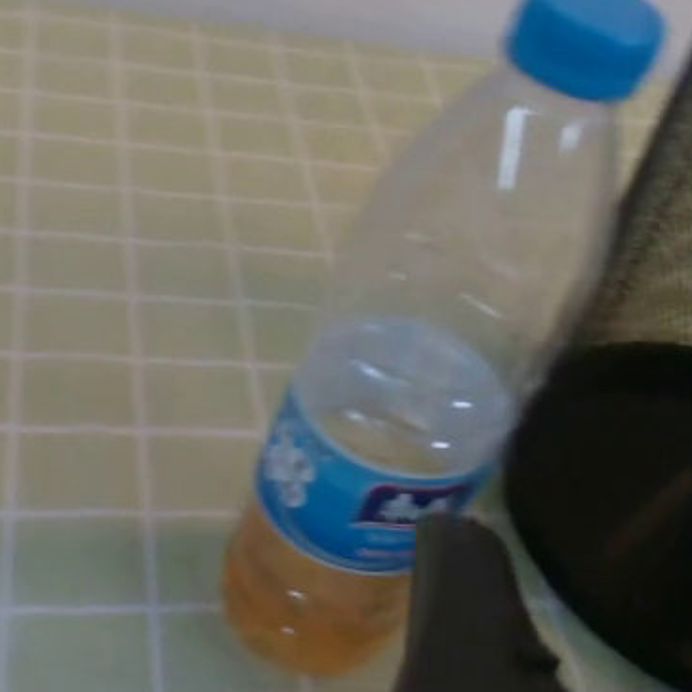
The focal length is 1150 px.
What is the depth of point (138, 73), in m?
0.629
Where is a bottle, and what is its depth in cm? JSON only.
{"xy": [473, 250], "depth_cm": 26.6}
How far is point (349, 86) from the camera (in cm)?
66.0
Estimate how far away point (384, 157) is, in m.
0.610
